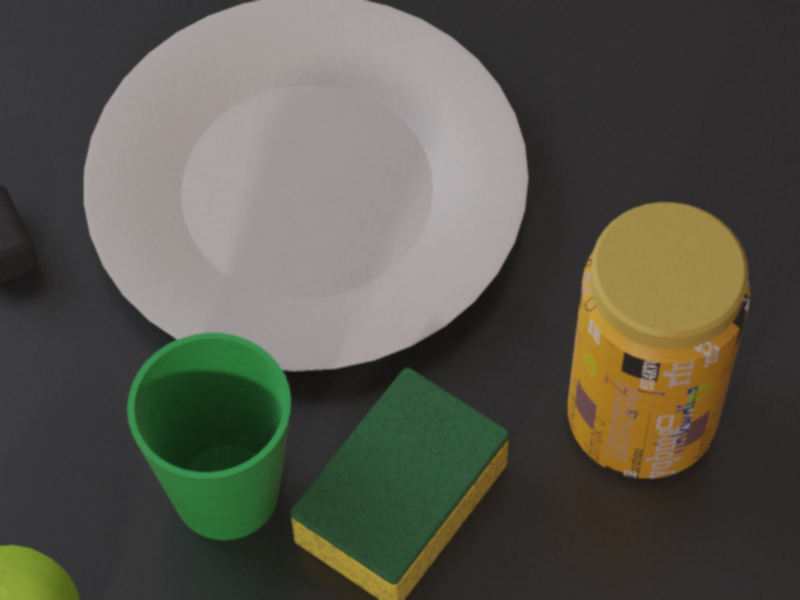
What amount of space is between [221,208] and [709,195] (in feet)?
0.834

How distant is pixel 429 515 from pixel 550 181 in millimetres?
218

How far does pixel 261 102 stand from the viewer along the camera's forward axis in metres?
1.170

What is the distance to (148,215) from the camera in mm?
1129

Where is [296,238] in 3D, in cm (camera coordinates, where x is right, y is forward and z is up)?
(-5.3, 112.8, 3.2)

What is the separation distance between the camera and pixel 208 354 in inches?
39.67

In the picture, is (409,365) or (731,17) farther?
(731,17)

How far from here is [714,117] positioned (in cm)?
116.6

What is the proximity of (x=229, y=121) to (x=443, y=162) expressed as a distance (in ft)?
0.384

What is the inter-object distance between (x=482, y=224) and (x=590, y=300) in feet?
0.538

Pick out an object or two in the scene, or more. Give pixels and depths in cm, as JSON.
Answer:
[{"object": "plate", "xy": [306, 180], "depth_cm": 114.5}, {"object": "sponge", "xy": [400, 486], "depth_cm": 102.4}]

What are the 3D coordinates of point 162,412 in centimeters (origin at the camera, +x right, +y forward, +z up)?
(-11.1, 102.0, -5.2)

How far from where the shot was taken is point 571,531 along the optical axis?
3.448ft

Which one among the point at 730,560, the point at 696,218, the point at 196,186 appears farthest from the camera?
the point at 196,186

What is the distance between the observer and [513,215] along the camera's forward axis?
1.116m

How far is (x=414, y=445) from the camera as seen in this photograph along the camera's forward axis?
1034 mm

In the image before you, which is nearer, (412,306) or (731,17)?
(412,306)

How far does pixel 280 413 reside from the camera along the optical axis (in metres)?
1.000
